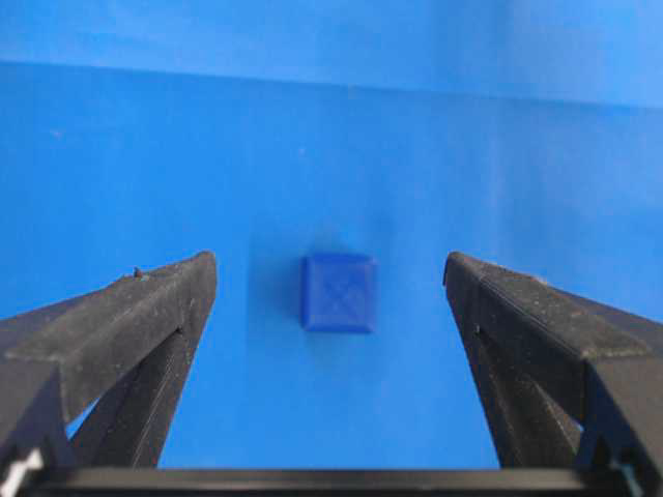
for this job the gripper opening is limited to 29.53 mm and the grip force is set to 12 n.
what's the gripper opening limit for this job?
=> the gripper opening is limited to 29.53 mm.
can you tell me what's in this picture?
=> it's a view past two dark gripper fingers toward a bright blue surface with a small item sitting on it.
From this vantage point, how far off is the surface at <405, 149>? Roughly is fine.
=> 371 mm.
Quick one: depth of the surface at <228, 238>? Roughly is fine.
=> 364 mm.
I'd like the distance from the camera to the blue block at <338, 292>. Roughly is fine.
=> 327 mm.
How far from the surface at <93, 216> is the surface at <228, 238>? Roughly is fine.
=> 74 mm.
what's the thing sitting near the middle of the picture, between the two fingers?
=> a small blue block
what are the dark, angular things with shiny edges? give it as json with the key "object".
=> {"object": "gripper fingers"}
